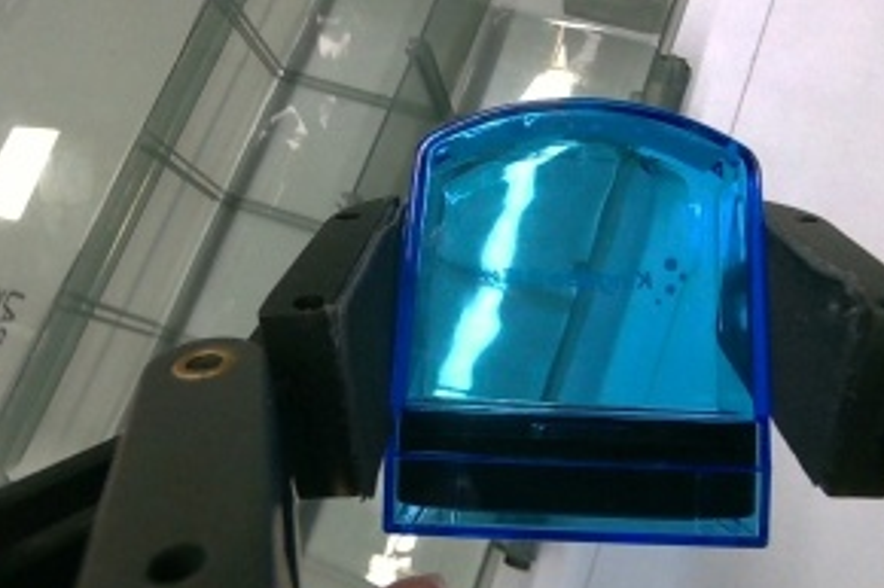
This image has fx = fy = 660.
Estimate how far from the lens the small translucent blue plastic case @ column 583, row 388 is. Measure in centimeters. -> 8.4 cm
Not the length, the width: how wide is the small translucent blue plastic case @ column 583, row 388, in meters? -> 0.048 m
